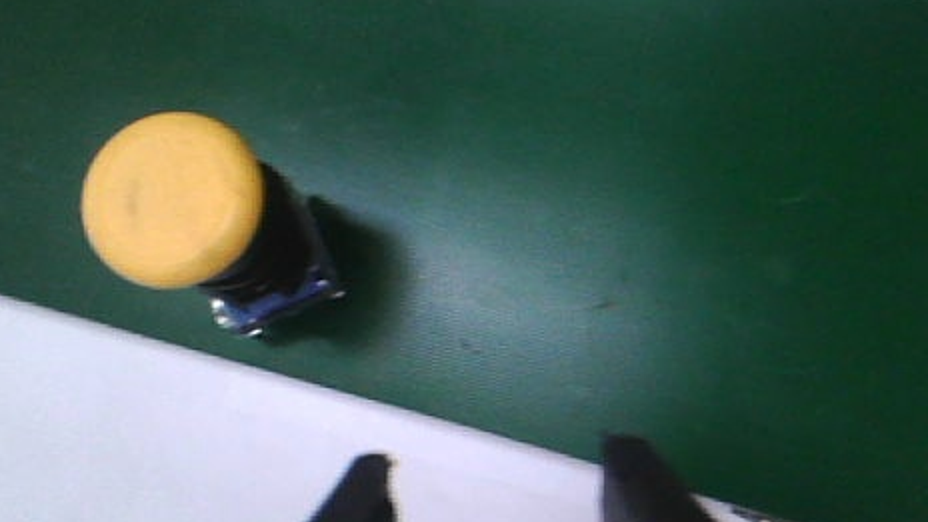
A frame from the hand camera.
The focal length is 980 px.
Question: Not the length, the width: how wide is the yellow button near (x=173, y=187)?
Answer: 37 millimetres.

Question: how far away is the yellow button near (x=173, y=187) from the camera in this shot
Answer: 202 millimetres.

